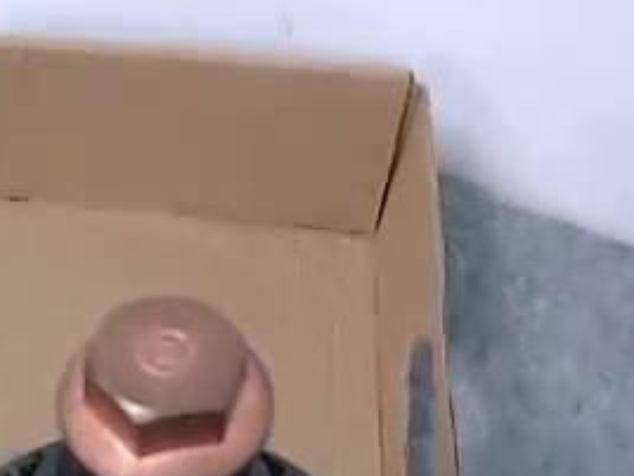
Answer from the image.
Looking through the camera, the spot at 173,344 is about 109 mm away.
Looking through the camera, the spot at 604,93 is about 335 mm away.
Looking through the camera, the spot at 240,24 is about 360 mm away.
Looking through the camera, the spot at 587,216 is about 372 mm away.
